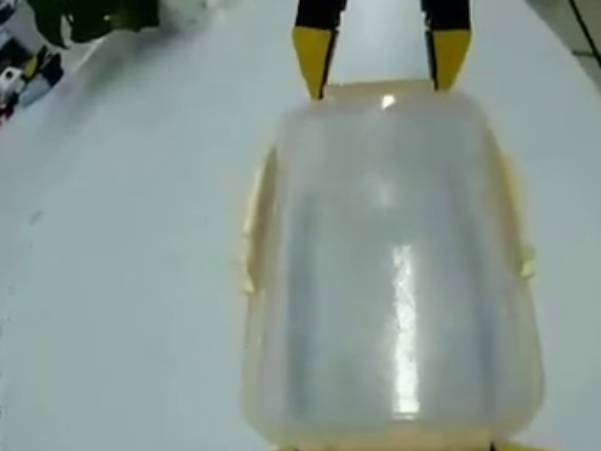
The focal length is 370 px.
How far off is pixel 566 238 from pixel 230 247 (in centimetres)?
22.4

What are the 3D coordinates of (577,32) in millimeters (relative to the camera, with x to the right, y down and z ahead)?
(1635, -1347, 1684)

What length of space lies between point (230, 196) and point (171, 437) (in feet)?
0.559

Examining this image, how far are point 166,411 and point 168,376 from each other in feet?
0.073

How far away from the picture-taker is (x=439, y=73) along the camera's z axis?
0.187 m

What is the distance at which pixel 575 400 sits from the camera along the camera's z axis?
14.2 cm

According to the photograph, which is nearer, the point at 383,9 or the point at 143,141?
the point at 143,141

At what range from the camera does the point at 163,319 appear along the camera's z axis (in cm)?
23.4

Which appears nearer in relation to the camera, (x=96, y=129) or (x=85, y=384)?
(x=85, y=384)

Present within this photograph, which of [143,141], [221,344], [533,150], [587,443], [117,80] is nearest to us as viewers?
[587,443]

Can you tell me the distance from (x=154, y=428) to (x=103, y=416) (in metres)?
0.048

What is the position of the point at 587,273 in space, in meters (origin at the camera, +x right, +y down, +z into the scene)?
(0.174, 0.025, 0.179)

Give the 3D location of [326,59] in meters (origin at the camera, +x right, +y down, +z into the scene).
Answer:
(0.010, -0.093, 0.196)

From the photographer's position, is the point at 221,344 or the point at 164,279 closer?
the point at 221,344

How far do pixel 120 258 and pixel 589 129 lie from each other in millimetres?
401

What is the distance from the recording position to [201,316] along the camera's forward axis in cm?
22.8

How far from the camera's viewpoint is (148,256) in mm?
268

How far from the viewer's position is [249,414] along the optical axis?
0.595 ft

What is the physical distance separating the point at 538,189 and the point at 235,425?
0.811ft

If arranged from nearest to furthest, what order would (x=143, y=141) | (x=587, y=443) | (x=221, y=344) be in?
1. (x=587, y=443)
2. (x=221, y=344)
3. (x=143, y=141)

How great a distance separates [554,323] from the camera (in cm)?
16.9

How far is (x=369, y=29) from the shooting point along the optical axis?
386 mm

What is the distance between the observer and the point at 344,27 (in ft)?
1.310
